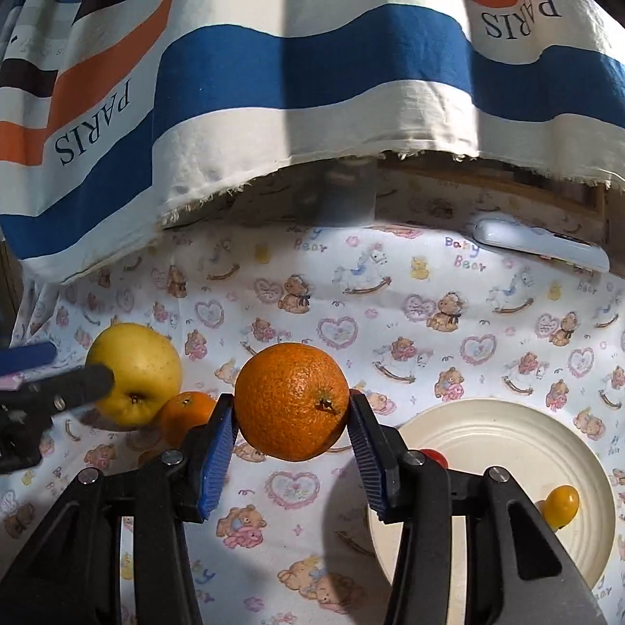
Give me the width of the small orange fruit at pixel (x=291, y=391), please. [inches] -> About 1.7 in
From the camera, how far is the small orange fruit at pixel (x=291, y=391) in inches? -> About 4.1 in
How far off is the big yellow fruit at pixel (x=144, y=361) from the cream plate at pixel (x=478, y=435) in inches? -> About 10.3 in
